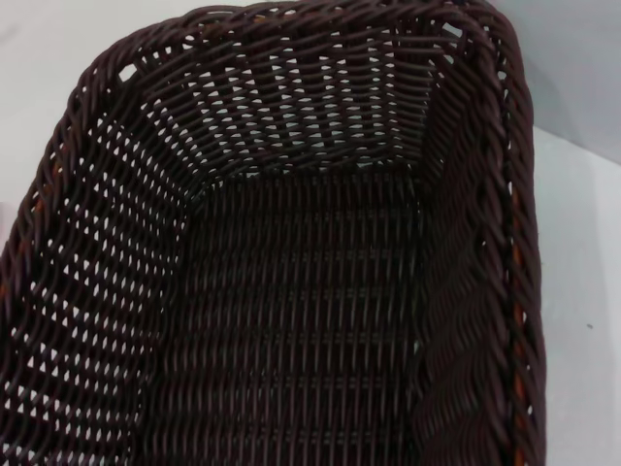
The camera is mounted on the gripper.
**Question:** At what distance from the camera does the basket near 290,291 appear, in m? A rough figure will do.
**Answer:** about 0.33 metres

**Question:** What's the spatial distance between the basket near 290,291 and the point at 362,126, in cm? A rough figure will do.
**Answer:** about 10 centimetres

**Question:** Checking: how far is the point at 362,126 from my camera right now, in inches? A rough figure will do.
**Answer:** about 13 inches

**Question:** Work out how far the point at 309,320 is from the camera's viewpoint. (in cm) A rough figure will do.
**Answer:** about 32 centimetres

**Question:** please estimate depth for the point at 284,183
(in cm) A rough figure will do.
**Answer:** about 36 centimetres

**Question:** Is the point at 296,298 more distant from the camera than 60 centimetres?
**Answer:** no

